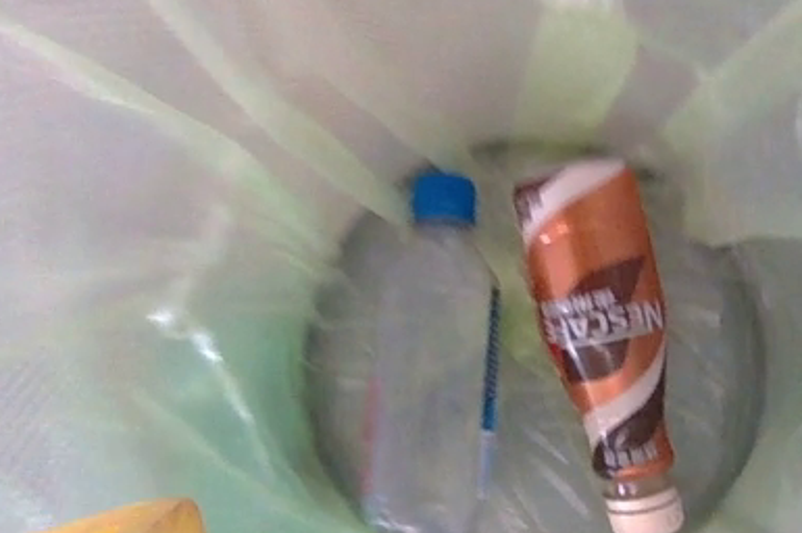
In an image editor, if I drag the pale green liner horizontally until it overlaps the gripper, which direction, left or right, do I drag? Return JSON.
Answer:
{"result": "right"}
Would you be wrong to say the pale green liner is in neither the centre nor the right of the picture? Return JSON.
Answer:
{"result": "no"}
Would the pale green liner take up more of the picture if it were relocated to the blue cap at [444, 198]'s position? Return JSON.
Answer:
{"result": "no"}
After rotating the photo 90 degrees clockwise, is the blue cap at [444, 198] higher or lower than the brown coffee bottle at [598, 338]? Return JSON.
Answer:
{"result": "higher"}
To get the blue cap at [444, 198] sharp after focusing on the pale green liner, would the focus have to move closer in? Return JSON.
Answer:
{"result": "no"}
